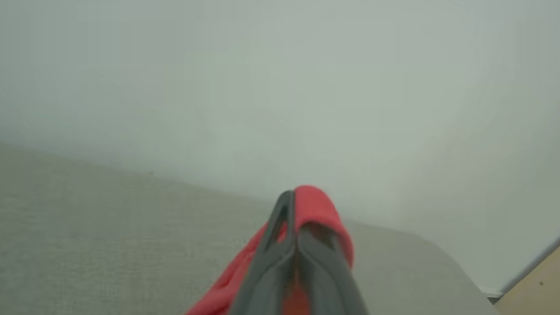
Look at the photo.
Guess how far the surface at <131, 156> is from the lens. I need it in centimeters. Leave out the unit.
53.2
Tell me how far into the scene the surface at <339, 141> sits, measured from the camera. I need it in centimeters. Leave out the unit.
61.2
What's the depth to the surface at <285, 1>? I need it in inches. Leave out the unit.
18.9
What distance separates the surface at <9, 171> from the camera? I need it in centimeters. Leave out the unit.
27.9
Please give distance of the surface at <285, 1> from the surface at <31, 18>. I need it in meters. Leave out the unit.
0.324
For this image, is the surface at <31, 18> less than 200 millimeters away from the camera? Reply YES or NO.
NO
